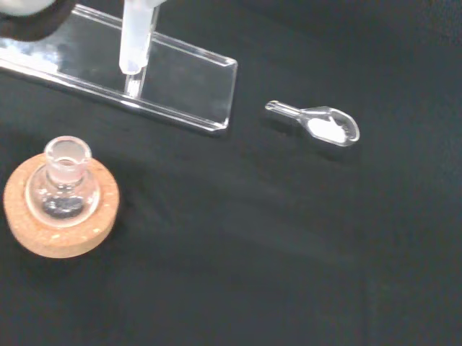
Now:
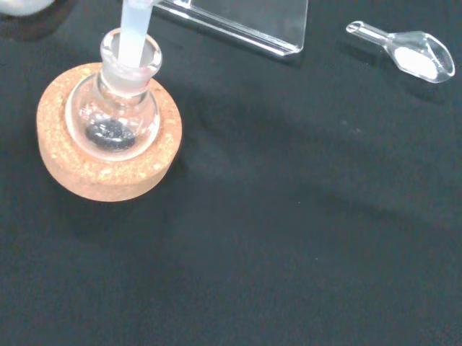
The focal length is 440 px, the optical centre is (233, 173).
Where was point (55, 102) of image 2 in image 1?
[18, 184]
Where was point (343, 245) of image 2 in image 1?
[256, 285]
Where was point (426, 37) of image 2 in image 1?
[331, 110]
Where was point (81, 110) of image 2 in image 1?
[36, 191]
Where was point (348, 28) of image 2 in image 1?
[267, 106]
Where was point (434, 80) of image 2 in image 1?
[343, 144]
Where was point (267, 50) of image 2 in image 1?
[198, 127]
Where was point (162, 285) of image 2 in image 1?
[102, 324]
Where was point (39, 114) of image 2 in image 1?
[5, 195]
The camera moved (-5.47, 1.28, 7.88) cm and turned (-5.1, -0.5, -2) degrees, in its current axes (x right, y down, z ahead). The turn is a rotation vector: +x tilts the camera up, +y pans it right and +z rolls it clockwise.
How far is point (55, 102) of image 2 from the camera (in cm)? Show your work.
Same point in image 1: (18, 184)
Lens distortion: small
With the camera's turn undone = (18, 184) rotated by (5.1, 0.5, 2) degrees = (23, 137)
Parallax in y = 137 - 102 = 35 px
Pixels from centre = 137 - 173 = -36 px
Depth = (focal length × move down - pixels from centre × move ahead) / parallax = (440 × 1.28 - (-36) × 7.88) / 35 = (563.2 - (-283.68)) / 35 = 846.88 / 35 = 24.2 cm
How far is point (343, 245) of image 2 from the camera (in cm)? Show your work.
Same point in image 1: (256, 285)
Lens distortion: small
With the camera's turn undone = (256, 285) rotated by (5.1, 0.5, 2) degrees = (256, 245)
Parallax in x = 256 - 343 = -87 px
Pixels from centre = 256 - 233 = 23 px
Depth = (focal length × move right - pixels from centre × move ahead) / parallax = (440 × (-5.47) - 23 × 7.88) / (-87) = (-2406.8 - 181.24) / (-87) = -2588.04 / (-87) = 29.7 cm
